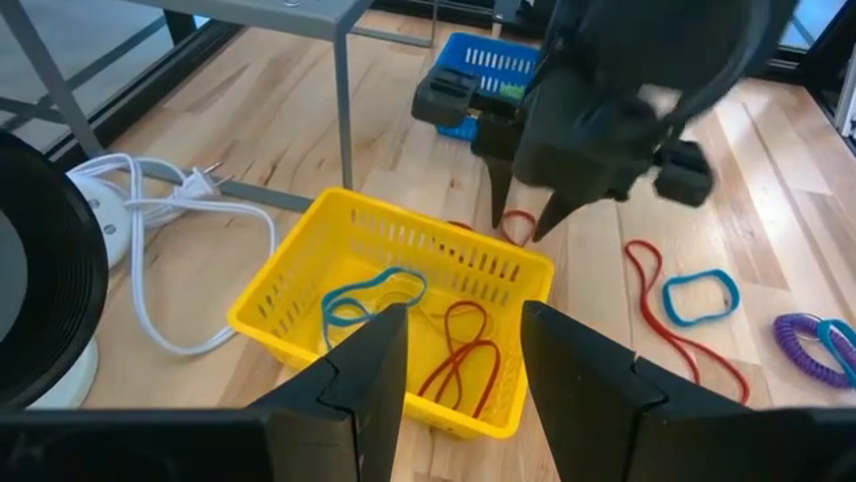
* **Euclidean distance to the yellow bin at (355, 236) from fingertips:** 20 centimetres
